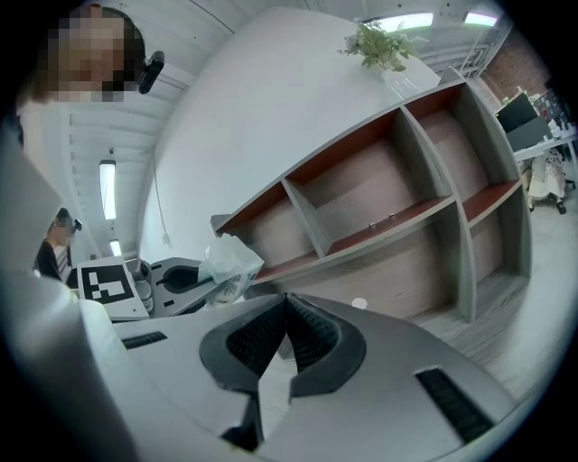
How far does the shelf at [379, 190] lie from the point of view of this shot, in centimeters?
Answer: 33.0 cm.
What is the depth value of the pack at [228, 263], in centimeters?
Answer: 18.3 cm.
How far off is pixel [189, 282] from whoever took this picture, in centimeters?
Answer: 18.4 cm.
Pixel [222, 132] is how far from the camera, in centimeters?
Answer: 56.5 cm.
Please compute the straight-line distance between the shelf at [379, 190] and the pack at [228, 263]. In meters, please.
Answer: 0.397 m.
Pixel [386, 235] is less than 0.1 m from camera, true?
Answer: No.
